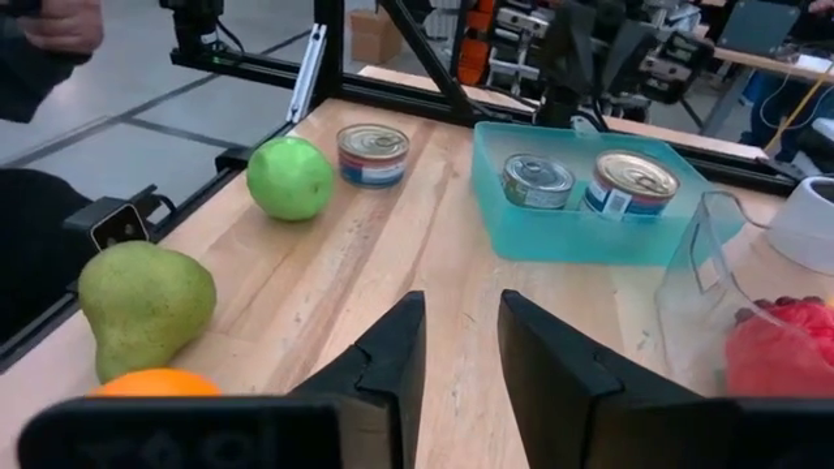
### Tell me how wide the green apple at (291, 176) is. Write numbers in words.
eighty millimetres

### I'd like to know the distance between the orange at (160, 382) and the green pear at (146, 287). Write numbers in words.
eighty-five millimetres

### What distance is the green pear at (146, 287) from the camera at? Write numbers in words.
two hundred sixty-one millimetres

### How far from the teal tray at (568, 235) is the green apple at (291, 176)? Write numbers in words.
two hundred seventy millimetres

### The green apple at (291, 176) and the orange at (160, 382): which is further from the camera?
the green apple

